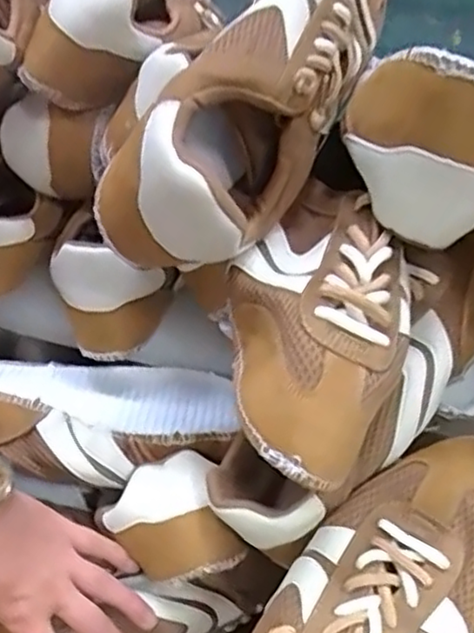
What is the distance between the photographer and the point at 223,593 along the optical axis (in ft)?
1.42

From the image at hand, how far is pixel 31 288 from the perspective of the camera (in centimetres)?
49.6

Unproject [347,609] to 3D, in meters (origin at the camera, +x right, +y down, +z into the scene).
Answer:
(0.055, 0.145, 0.324)

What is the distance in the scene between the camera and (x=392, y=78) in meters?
0.34

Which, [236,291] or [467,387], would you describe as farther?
[467,387]

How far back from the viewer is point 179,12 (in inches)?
17.75

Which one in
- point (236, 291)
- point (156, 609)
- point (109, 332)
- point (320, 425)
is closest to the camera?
point (320, 425)

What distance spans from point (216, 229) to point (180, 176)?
31 mm

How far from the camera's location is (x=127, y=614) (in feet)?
1.32

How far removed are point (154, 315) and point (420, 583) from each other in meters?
0.25

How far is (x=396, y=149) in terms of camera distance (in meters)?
0.34

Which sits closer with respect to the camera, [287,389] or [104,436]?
[287,389]

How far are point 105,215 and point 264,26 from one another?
0.385 ft

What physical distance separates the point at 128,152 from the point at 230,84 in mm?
57

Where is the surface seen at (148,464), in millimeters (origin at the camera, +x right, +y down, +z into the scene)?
(-57, 95, 423)

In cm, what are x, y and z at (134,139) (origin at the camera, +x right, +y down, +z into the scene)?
(-5.0, -8.4, 33.3)

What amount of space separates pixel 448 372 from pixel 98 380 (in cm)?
25.0

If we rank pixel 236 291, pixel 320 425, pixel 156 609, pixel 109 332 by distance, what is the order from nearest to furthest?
pixel 320 425, pixel 236 291, pixel 156 609, pixel 109 332

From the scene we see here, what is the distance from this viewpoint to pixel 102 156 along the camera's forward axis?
42.5cm

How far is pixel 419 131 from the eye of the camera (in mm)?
332

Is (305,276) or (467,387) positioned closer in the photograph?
(305,276)

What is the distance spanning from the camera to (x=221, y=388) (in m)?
0.49

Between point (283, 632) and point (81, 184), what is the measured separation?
12.85 inches
